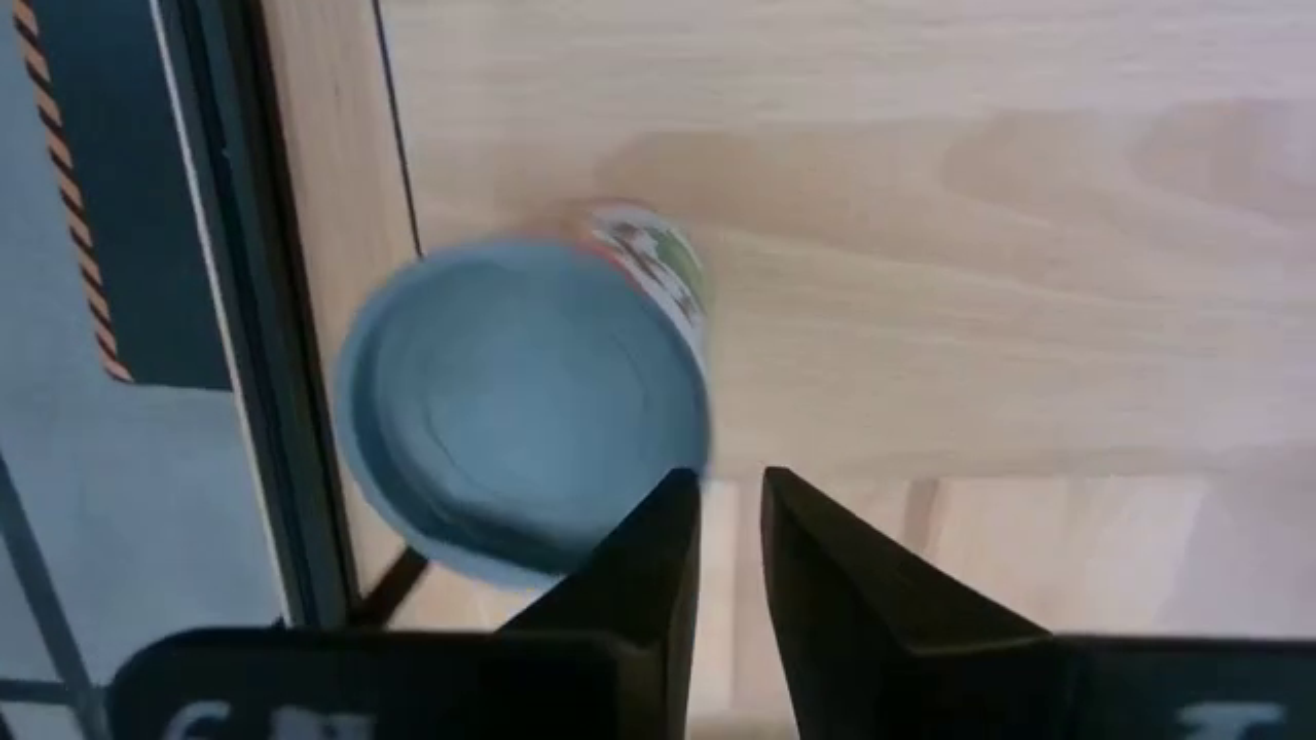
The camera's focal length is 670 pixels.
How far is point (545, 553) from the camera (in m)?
0.127
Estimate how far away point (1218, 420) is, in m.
0.186
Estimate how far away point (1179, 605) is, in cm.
25.8
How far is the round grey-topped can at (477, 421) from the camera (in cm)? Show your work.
Actual size ~ 6.7 cm
Opposite edges: (348, 464), (701, 348)
Size in the image = sqrt((701 - 348)**2 + (464 - 348)**2) = 372 px
Depth = focal length * actual size / size in the image = 670 * 6.7 / 372 = 12.1 cm
